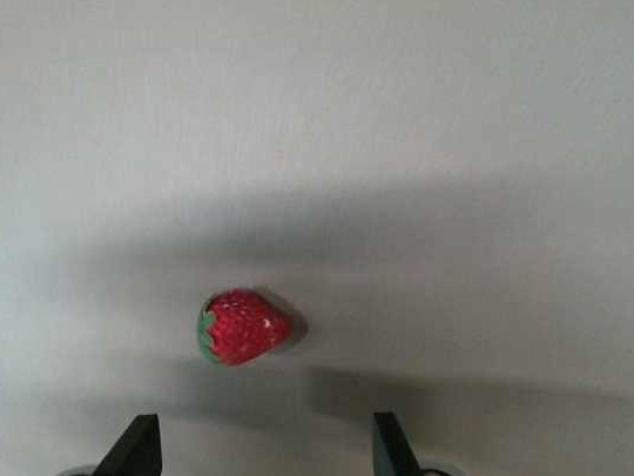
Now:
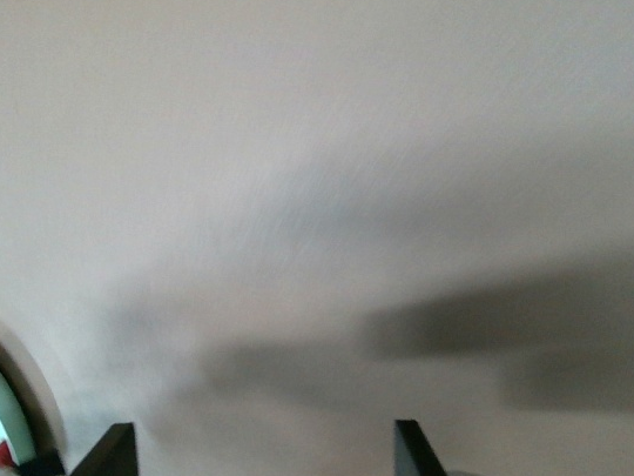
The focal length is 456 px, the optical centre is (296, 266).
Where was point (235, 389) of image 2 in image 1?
[219, 260]
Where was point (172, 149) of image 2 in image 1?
out of view
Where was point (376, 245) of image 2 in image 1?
[480, 86]
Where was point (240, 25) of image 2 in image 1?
out of view
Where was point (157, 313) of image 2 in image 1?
[140, 150]
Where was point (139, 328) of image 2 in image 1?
[106, 168]
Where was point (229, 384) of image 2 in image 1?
[213, 253]
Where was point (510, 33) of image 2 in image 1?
out of view
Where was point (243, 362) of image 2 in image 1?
[242, 225]
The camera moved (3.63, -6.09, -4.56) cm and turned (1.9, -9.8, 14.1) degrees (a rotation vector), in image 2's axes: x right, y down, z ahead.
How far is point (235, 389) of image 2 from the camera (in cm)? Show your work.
Same point in image 1: (219, 260)
Lens distortion: small
Corrected for the turn = (219, 260) rotated by (-1.9, 9.8, -14.1) degrees = (300, 284)
Disparity in y = 284 - 389 = -105 px
Pixels from centre = 284 - 266 = 18 px
Depth = (focal length · move down - pixels from centre · move ahead) / disparity = (456 · (-6.09) - 18 · (-4.56)) / (-105) = (-2777.04 - (-82.08)) / (-105) = -2694.96 / (-105) = 25.7 cm
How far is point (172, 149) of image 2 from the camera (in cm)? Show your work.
Same point in image 1: out of view, so can't triangulate
Depth ≈ 22.8 cm
